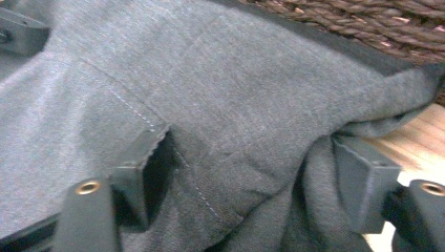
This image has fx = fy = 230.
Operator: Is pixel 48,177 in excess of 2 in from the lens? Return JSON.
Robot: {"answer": true}
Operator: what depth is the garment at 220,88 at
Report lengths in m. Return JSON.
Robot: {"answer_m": 0.099}
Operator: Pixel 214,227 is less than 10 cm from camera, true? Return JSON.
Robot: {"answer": true}
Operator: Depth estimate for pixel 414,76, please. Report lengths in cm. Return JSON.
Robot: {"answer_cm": 7.6}
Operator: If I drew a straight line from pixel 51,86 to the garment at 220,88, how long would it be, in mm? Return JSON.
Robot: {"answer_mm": 133}
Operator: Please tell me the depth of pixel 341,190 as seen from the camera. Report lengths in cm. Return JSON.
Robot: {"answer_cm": 7.8}
